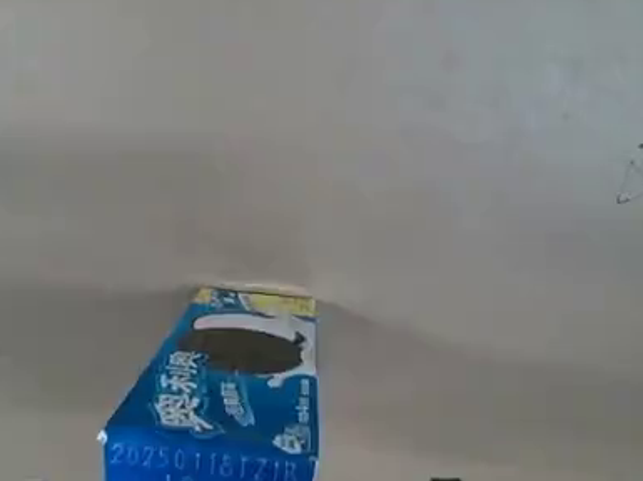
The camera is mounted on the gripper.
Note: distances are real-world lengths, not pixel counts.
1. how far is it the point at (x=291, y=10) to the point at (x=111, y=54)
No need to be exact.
9 cm
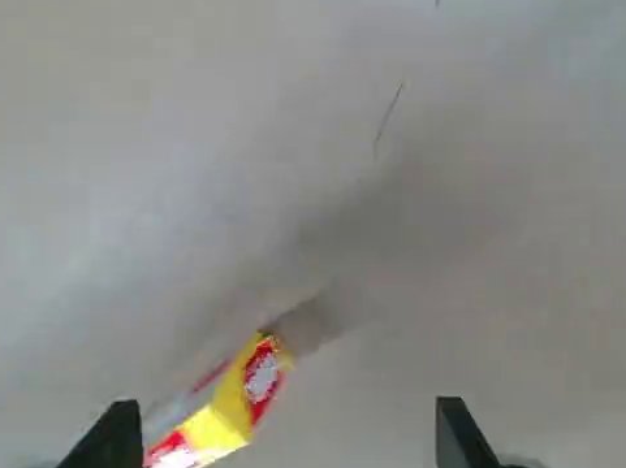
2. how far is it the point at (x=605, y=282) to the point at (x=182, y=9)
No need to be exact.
31 cm
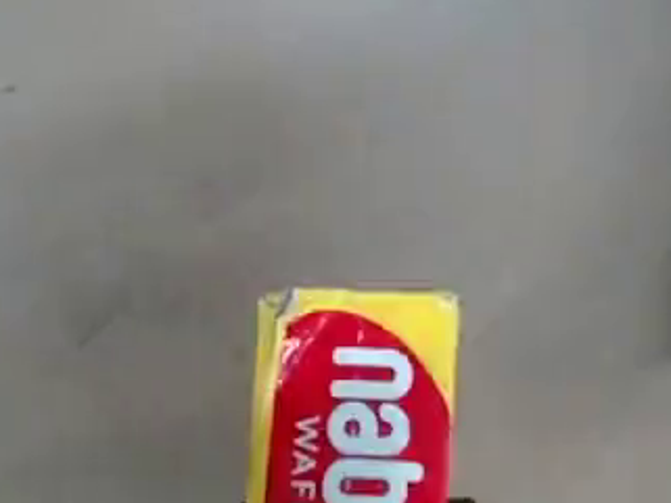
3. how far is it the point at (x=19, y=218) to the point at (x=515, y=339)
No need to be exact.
24 cm
